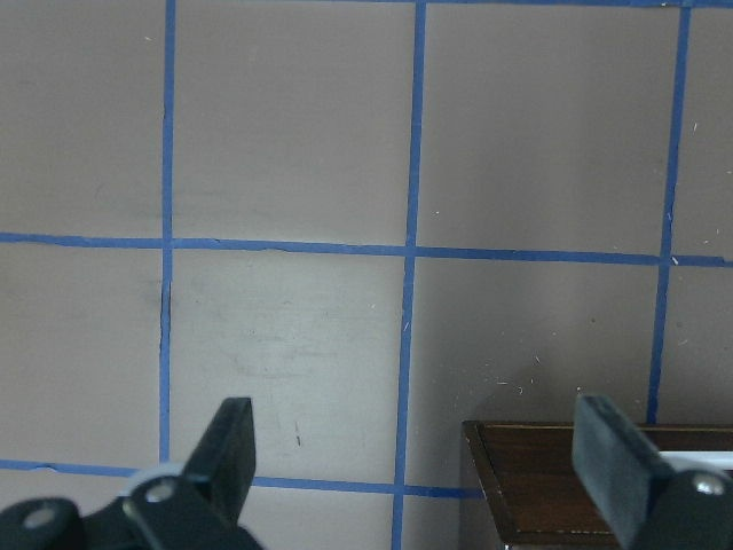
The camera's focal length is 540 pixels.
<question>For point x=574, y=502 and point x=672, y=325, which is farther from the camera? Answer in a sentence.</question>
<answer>My answer is point x=672, y=325.</answer>
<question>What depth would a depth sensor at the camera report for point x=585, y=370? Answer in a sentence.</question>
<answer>The depth is 20.3 inches.</answer>
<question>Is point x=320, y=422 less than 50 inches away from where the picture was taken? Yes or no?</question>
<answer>Yes.</answer>
